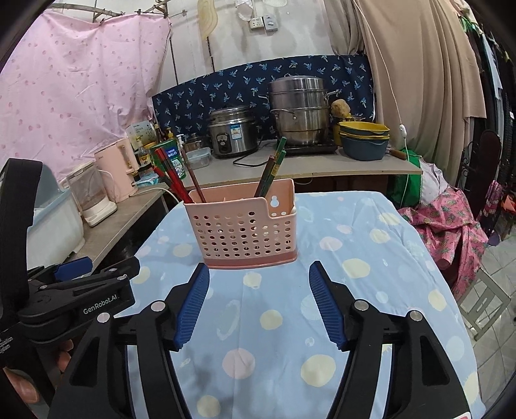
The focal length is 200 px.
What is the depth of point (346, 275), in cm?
31.9
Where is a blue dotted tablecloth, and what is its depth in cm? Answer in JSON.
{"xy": [371, 258], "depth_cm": 34.0}
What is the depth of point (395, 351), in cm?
5.2
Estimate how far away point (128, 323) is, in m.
0.063
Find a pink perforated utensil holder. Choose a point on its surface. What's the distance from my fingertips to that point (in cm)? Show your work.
Where the fingertips would meet: pixel (261, 271), depth ≈ 12.9 cm
Pink perforated utensil holder: pixel (247, 226), depth ≈ 32.6 cm
Forward = object depth - fingertip depth = 32.6 - 12.9 = 19.7 cm
Right of the fingertips ≈ -2.1 cm
Down from the fingertips ≈ -2.1 cm
Total distance = √(forward² + right² + down²) = √(19.7² + (-2.1)² + (-2.1)²) = 19.9 cm
